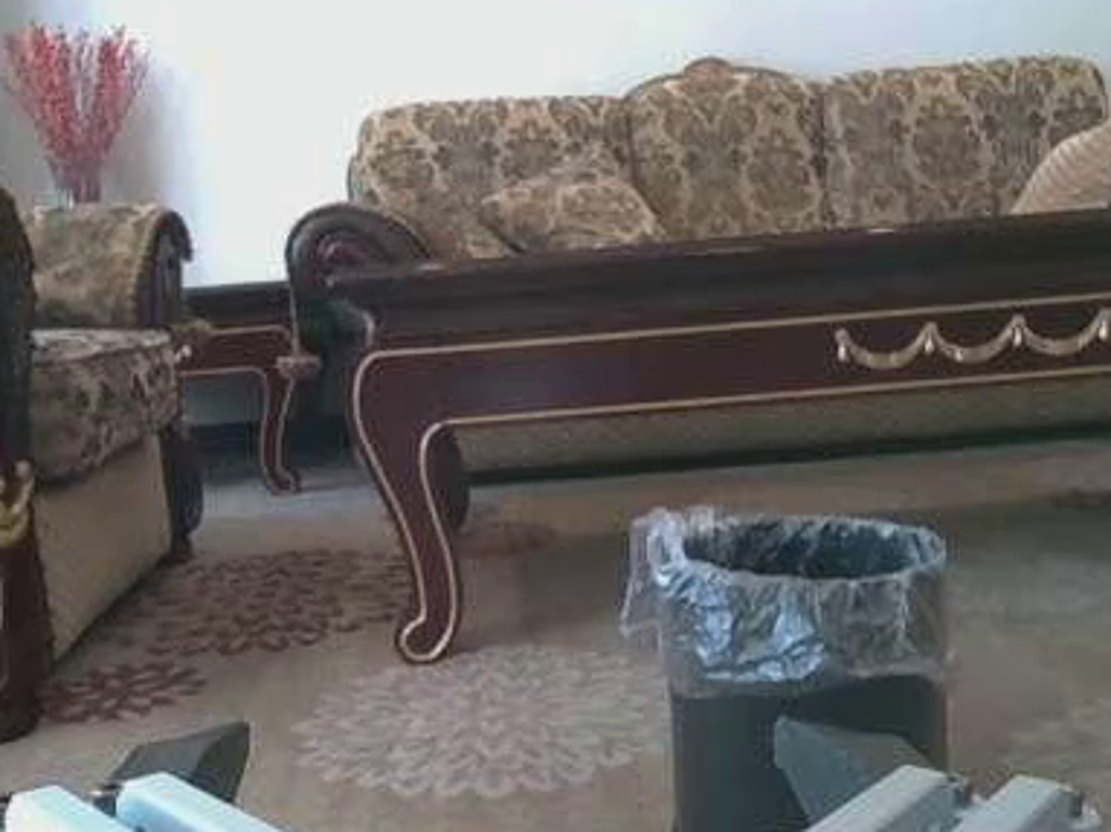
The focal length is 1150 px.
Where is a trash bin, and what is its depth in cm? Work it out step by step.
Pixel: (810, 618)
Endpoints: (666, 673), (944, 669)
Size in pixels = √((944 - 666)² + (673 - 669)²) = 278 px
Actual size ≈ 19.7 cm
Depth = focal length · actual size / size in pixels = 1150 · 19.7 / 278 = 81.5 cm
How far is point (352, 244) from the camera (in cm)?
253.3
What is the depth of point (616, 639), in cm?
153.8
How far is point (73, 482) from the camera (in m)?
1.574
